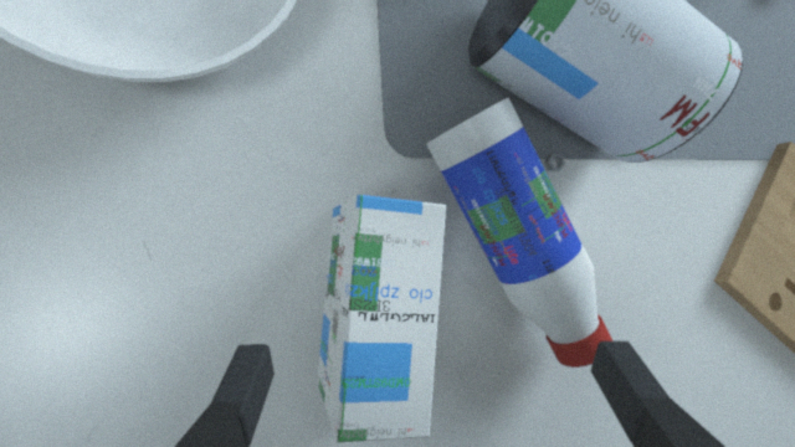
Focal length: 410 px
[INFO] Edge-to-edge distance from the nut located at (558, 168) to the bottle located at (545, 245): 2.7 cm
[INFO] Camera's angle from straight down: 17 deg
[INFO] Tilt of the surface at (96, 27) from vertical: 61 deg
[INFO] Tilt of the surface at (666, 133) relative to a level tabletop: 60 deg
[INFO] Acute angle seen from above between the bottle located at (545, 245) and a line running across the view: 60 deg
